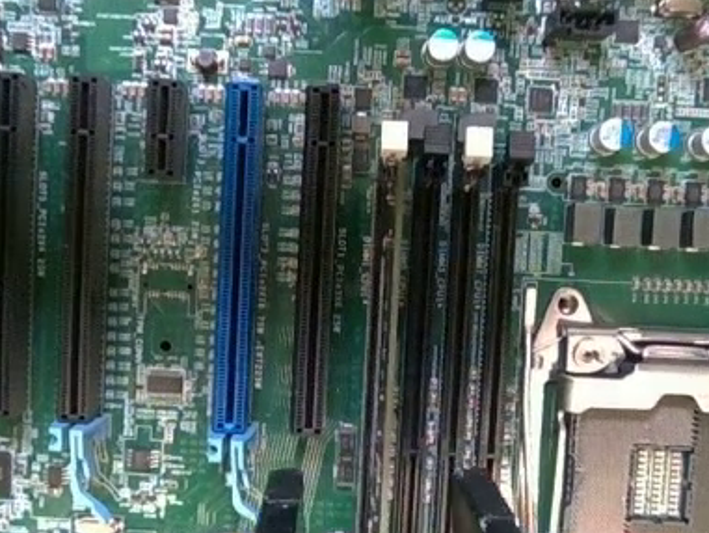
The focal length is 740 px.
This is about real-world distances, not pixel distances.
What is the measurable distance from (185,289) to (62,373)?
1.51 inches

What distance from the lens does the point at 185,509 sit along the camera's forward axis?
7.72 inches

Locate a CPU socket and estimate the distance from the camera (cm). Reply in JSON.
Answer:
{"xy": [667, 442], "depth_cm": 19.7}

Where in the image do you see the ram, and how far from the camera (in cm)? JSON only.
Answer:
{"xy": [387, 384], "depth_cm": 19.5}

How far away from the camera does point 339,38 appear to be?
7.67 inches

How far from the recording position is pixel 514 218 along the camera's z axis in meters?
0.19

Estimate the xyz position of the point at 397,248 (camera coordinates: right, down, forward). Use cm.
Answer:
(1.1, -0.5, 19.4)

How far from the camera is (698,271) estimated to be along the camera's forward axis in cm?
19.8

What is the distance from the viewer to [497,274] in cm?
19.4

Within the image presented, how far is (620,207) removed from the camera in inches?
7.63

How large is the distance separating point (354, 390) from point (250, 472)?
0.04 meters

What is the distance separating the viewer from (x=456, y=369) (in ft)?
0.64

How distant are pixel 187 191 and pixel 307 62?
0.154ft

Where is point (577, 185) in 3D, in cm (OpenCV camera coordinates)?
(5.9, -2.1, 19.6)

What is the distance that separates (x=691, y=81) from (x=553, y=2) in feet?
0.14

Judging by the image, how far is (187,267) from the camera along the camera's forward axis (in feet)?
0.64
